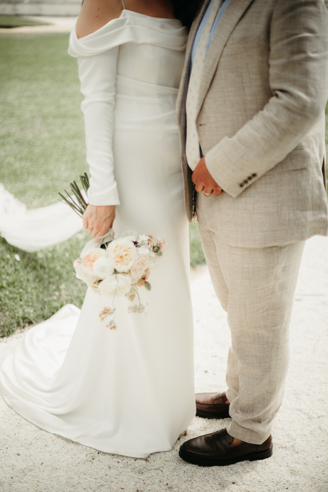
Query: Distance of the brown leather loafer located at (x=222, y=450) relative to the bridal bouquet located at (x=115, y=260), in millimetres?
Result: 772
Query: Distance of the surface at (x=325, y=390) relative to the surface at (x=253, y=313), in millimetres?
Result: 759
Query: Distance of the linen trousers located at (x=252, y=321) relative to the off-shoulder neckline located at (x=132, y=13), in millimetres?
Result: 970
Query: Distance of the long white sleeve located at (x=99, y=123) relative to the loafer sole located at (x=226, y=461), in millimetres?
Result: 1173
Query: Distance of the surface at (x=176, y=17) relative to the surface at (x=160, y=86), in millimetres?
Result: 238
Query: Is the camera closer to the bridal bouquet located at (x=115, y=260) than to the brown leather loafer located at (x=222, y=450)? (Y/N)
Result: Y
